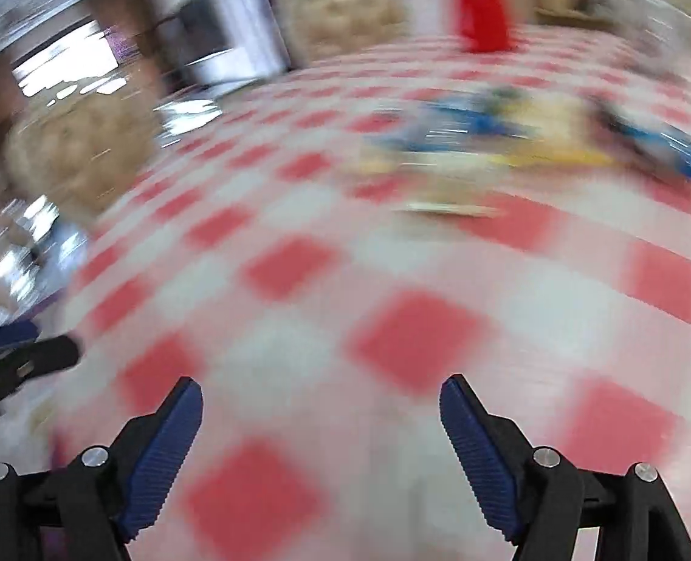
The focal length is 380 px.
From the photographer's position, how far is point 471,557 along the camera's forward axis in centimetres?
10.3

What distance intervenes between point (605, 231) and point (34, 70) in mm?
5579

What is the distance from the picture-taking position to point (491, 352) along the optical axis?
0.167m

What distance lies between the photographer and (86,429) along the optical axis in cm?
18.8

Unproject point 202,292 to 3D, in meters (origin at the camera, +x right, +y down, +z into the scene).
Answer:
(-0.104, 0.009, 0.260)

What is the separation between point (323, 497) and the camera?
136 mm

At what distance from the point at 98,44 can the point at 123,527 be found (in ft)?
18.084

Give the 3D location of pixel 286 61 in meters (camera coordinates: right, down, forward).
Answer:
(-0.416, -1.640, 2.423)

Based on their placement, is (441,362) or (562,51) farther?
(562,51)

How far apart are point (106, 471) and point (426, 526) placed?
0.113m

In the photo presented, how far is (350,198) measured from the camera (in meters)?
0.301

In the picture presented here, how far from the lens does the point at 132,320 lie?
25.9cm

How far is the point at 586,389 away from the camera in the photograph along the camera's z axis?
137 millimetres

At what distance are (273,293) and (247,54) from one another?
10.428 ft

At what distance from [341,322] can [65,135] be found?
1.146 m

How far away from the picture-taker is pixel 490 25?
1.830 feet

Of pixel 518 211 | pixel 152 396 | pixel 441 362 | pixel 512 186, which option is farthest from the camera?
pixel 512 186

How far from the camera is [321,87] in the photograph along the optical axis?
0.634 metres

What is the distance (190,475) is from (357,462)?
8.4 centimetres

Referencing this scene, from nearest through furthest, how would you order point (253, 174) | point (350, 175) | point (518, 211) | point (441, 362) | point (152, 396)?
point (441, 362)
point (152, 396)
point (518, 211)
point (350, 175)
point (253, 174)

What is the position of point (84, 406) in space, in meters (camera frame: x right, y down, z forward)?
(-0.180, 0.088, 0.203)

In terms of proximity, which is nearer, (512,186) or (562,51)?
(512,186)
